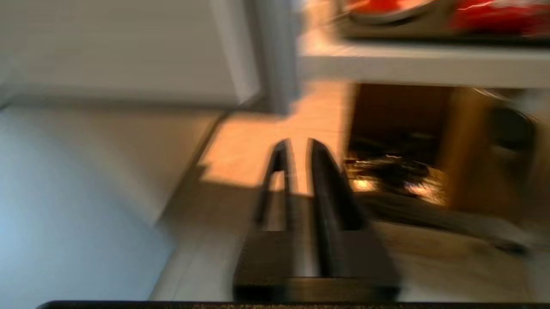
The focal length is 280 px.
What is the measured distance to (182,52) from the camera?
31.0cm

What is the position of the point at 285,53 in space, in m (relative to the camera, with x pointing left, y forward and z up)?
(-0.011, 0.332, 0.124)

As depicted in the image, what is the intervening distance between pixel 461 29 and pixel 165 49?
0.352 meters

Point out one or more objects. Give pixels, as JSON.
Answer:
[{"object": "white ledge", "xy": [420, 64]}]

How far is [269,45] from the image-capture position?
319 millimetres

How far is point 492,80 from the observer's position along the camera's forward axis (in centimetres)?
32.4

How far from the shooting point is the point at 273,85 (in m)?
0.359

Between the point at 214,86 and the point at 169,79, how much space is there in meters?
0.055

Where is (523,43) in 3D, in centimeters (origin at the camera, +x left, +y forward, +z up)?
(-27.8, 30.8, 12.6)

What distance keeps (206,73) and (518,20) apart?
356mm

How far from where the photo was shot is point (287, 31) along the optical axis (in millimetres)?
316

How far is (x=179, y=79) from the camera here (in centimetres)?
33.7

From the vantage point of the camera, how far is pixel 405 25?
35.7cm

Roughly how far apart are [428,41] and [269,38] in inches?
7.80

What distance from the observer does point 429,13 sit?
37.1 cm
